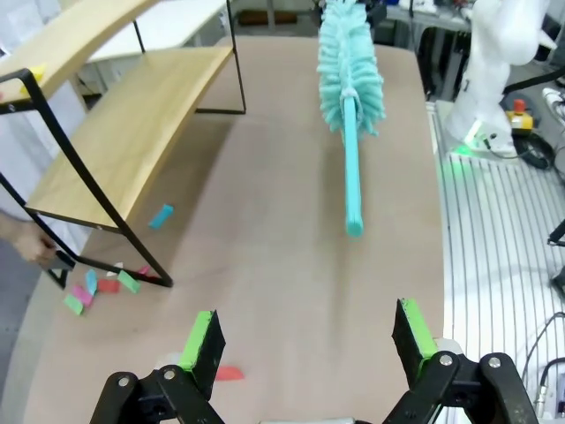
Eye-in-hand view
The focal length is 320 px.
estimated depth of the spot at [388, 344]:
39 centimetres
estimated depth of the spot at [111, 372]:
37 centimetres
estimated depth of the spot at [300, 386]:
36 centimetres
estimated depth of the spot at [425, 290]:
42 centimetres
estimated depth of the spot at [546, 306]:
51 centimetres
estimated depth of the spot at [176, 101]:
44 centimetres
